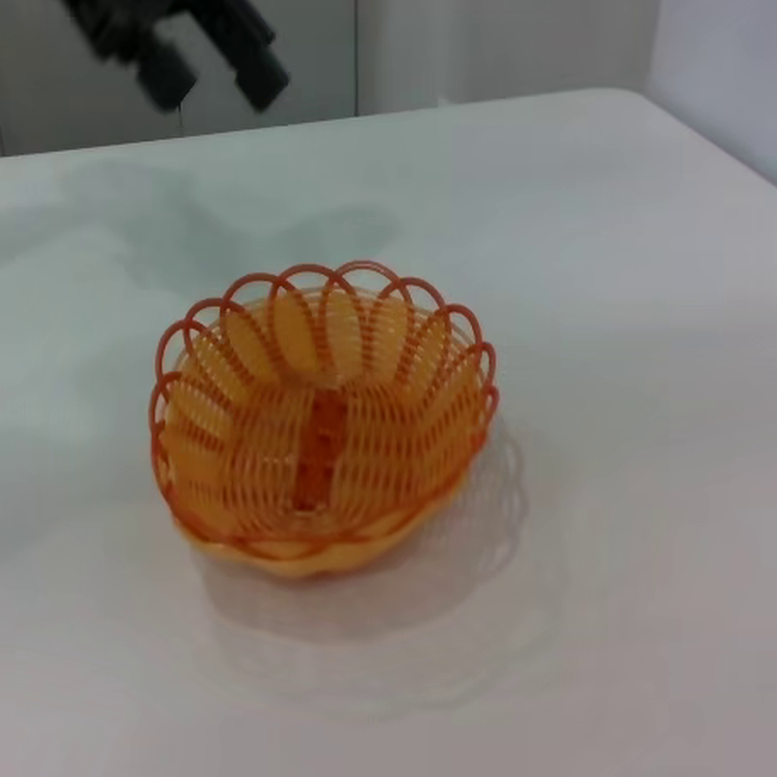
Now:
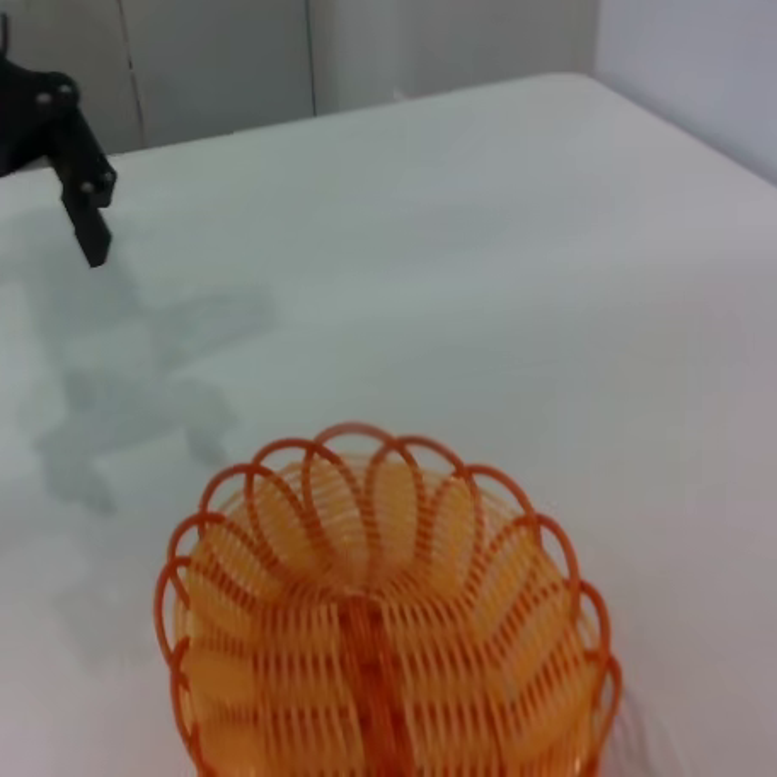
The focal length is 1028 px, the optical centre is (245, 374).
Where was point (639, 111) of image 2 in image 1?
[692, 136]
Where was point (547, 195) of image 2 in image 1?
[586, 217]
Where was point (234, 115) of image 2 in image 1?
[274, 112]
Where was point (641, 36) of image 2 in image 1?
[699, 57]
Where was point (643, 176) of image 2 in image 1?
[690, 205]
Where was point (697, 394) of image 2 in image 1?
[732, 446]
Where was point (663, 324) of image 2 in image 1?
[700, 366]
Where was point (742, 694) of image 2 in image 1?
out of view
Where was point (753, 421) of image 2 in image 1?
out of view
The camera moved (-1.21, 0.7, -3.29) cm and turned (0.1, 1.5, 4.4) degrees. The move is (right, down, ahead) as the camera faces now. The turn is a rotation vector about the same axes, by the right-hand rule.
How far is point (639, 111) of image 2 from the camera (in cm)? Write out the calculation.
In image 1: (692, 136)
Lens distortion: small
Without the rotation = (692, 136) rotated by (-0.1, -1.5, -4.4) degrees = (641, 108)
Shift in y = 108 - 111 = -3 px, too small to triangulate
Depth by eye: about 75.4 cm
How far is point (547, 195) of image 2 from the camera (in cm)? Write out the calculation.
In image 1: (586, 217)
Lens distortion: small
Without the rotation = (586, 217) rotated by (-0.1, -1.5, -4.4) degrees = (543, 196)
Shift in x = 543 - 547 = -4 px, too small to triangulate
Depth by eye: about 65.9 cm
